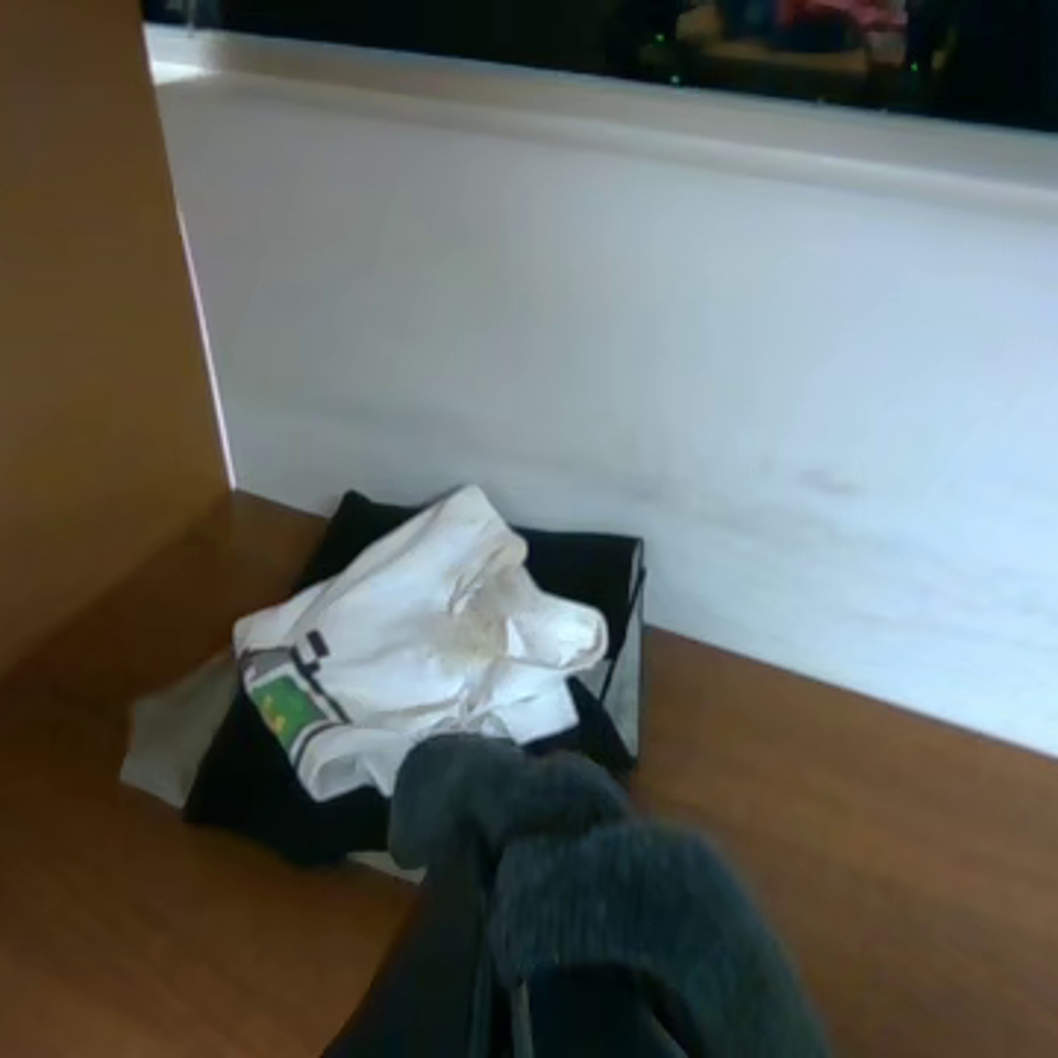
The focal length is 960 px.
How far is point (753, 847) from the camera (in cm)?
60.6
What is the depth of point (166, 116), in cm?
70.3
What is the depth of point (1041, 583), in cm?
60.0
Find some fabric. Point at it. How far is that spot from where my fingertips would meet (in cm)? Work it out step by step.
Where the fingertips would meet: at (505, 869), depth ≈ 9.5 cm
Fabric: at (424, 648), depth ≈ 64.6 cm
Ahead = object depth − fingertip depth = 64.6 − 9.5 = 55.1 cm
Right of the fingertips ≈ -6.0 cm
Down from the fingertips ≈ 4.5 cm
Straight-line distance = √(ahead² + right² + down²) = √(55.1² + (-6.0)² + 4.5²) = 55.6 cm
